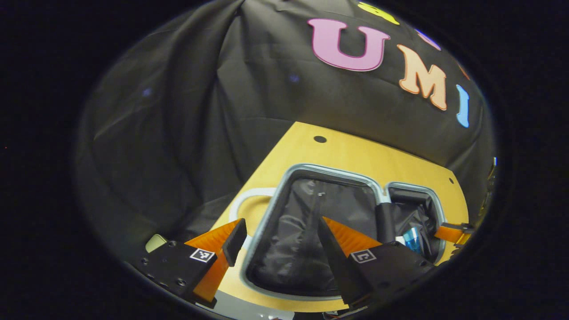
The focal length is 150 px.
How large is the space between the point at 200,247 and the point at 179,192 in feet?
2.244

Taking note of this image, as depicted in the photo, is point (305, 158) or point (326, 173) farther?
point (305, 158)

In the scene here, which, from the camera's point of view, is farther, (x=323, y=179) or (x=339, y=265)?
(x=323, y=179)

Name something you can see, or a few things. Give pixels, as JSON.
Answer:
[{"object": "blue bottle", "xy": [411, 237]}]

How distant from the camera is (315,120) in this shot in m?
0.634

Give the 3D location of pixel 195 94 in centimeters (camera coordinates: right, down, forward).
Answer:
(-36.9, -32.5, 44.4)

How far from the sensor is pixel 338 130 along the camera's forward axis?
63.6cm

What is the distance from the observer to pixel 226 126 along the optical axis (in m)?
0.680

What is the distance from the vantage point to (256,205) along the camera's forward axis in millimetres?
289

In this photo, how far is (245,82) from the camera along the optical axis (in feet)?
1.806

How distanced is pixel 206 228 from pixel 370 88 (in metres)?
1.226

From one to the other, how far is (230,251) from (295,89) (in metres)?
0.647

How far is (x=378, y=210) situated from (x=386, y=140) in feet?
1.670

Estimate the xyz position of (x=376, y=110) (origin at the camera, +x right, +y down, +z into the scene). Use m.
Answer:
(0.402, -0.260, 0.484)

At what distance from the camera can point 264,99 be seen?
0.622 metres

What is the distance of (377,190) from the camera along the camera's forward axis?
0.894 ft

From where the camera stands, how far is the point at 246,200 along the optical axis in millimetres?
297
